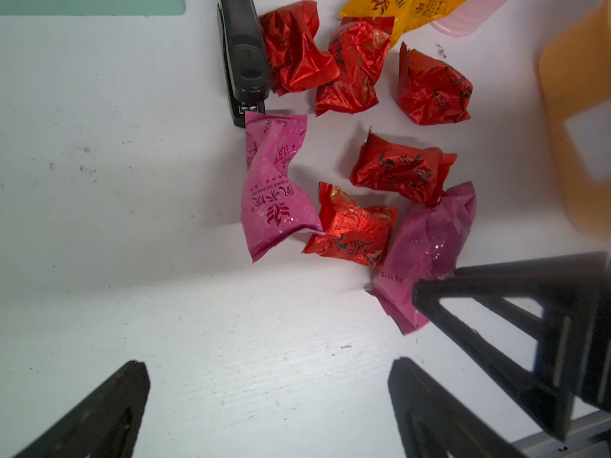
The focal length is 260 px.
Prompt: As seen by the hand camera, should the hand move up or down to line up on the black stapler near x=243, y=43? Use a full sentence.
Response: To line up on the black stapler near x=243, y=43, the camera view shows the gripper should go up.

Prompt: Check the distance from my fingertips to the pink bag near x=431, y=237. Measure in cm. Use a full sentence.
Response: Measured at the fingertips, my distance to the pink bag near x=431, y=237 is 16.5 centimetres.

Prompt: Ignoring left-right and up-down, how far ahead of the fingers along the gripper's pointing direction is the black stapler near x=243, y=43, in cm? Use a full sentence.
Response: Along where the gripper points, the separation between its tips and the black stapler near x=243, y=43 is 17.1 centimetres.

Prompt: Does the black stapler near x=243, y=43 sit on the left-hand side of the gripper in this picture?
Response: yes

